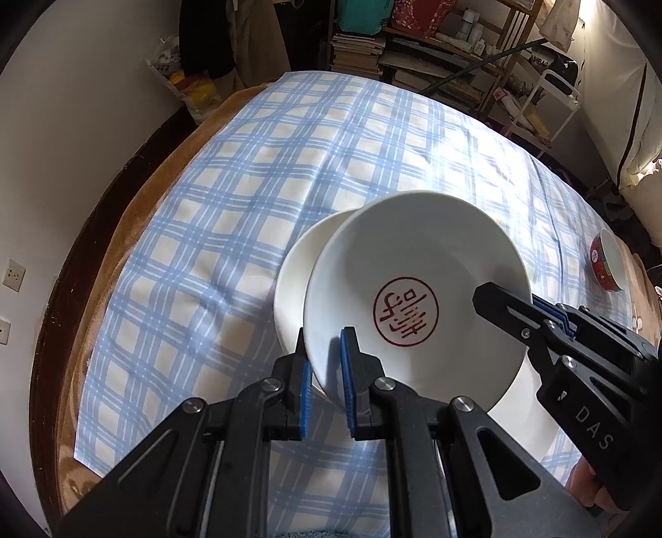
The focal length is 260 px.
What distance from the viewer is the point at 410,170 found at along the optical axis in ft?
0.898

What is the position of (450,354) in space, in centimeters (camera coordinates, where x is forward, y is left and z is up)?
(13.7, -7.5, -5.2)

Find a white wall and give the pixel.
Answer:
(75,145)

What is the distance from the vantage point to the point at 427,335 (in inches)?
5.68

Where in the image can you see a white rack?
(550, 108)

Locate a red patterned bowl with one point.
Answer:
(606, 261)

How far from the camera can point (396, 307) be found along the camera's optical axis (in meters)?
0.145

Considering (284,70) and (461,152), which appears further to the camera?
(284,70)

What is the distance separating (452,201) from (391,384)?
91 mm

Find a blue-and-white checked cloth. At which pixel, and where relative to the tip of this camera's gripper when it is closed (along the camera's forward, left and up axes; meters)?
[248, 199], offset (0.124, 0.083, 0.109)

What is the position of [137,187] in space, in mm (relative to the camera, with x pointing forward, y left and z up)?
(789, 770, 334)

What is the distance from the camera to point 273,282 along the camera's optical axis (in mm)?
220

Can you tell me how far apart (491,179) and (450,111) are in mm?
168

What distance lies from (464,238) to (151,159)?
114.6cm

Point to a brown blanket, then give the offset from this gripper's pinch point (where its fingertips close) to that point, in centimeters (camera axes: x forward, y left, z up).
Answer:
(137, 215), offset (20.7, 32.2, 12.6)

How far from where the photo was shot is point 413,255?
0.138 meters

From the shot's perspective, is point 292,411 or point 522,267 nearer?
point 292,411

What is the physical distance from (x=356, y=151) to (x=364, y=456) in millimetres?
317

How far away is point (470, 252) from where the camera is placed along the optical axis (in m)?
0.128

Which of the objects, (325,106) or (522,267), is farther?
(325,106)

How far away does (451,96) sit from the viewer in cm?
77.6

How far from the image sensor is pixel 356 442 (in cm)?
17.4
